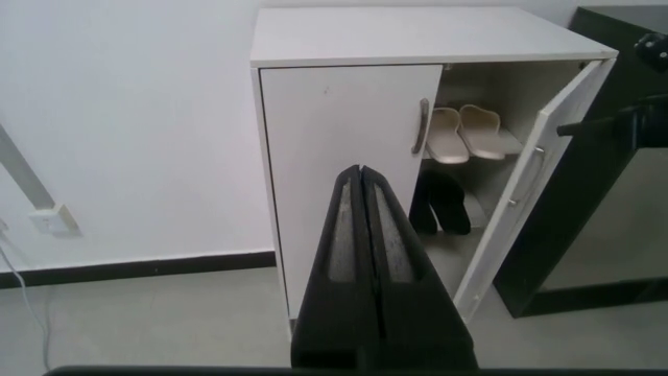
The surface at [481, 335] appears at a camera distance of 1027 mm.
The surface at [574, 355] appears at a camera distance of 1005 mm.
The surface at [242, 353] appears at a camera distance of 971 mm.
The cabinet at pixel [419, 30] appears at a camera distance of 546 mm.
The surface at [559, 329] appears at a camera distance of 1057 mm.
The surface at [182, 44] appears at a camera distance of 691 mm.
The photo places the surface at [188, 286] at a depth of 1107 mm.
